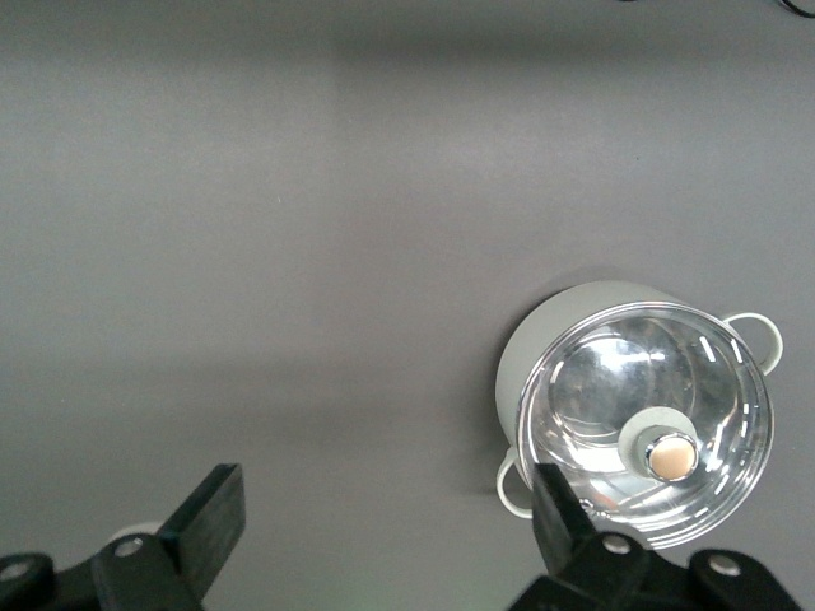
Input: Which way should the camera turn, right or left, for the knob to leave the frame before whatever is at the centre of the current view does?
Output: left
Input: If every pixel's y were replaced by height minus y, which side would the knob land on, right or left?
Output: right
